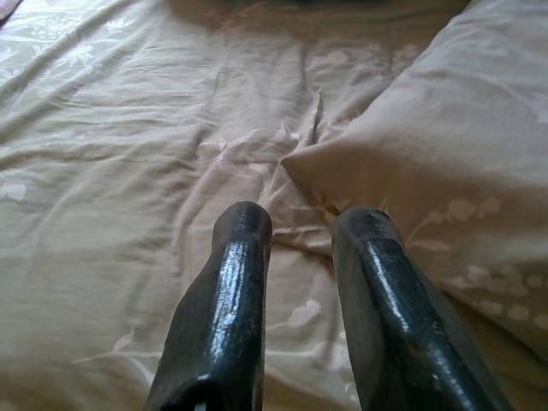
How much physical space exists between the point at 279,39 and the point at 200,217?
0.325 meters

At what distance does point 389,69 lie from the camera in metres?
0.457

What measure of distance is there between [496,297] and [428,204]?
2.79 inches

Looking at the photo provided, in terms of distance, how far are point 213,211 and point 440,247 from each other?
0.619 ft

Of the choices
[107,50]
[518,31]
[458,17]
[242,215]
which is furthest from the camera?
[107,50]

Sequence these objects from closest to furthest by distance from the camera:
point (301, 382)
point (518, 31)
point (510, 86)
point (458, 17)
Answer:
point (301, 382) < point (510, 86) < point (518, 31) < point (458, 17)

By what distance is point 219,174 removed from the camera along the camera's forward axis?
0.341 meters

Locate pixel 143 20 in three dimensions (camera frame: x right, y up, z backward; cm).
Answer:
(-21.4, 28.8, -54.0)

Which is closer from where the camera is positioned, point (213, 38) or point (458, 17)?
point (458, 17)

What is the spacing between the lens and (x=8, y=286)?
0.273 m

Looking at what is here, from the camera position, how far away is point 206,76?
45.0 cm

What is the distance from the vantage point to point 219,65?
1.534 ft

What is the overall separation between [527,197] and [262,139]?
239 mm

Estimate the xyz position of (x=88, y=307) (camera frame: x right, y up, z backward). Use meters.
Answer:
(-0.146, -0.079, -0.263)

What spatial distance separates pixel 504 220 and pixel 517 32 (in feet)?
0.699

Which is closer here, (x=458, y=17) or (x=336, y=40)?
(x=458, y=17)

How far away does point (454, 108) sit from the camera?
255 mm

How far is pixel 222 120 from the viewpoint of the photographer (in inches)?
15.47

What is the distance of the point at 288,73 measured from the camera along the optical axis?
0.454 metres

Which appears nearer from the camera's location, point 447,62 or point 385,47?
point 447,62

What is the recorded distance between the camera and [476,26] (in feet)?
1.103

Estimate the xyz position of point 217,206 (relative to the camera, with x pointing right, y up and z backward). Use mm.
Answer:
(-57, -2, -319)

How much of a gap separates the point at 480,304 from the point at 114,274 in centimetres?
26.9
